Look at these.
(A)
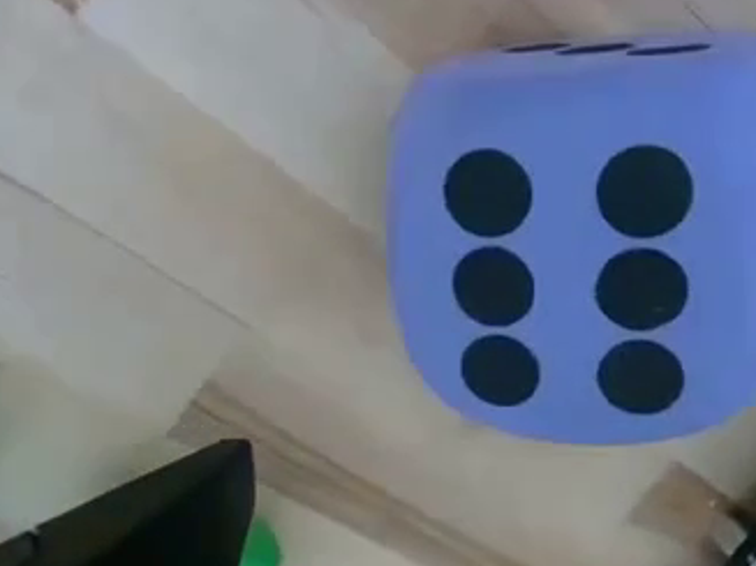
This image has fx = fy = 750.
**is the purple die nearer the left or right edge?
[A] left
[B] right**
B

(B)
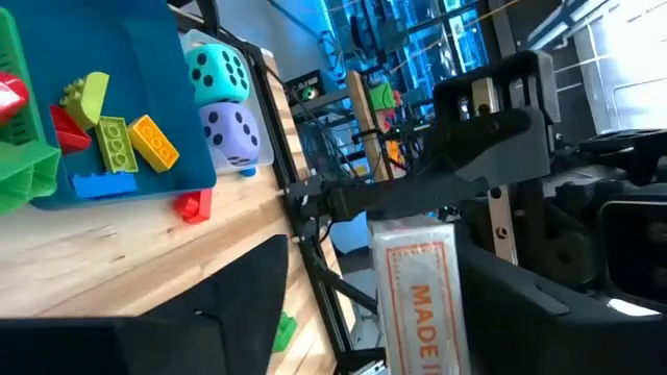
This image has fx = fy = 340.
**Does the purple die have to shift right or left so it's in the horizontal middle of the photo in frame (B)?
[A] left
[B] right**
B

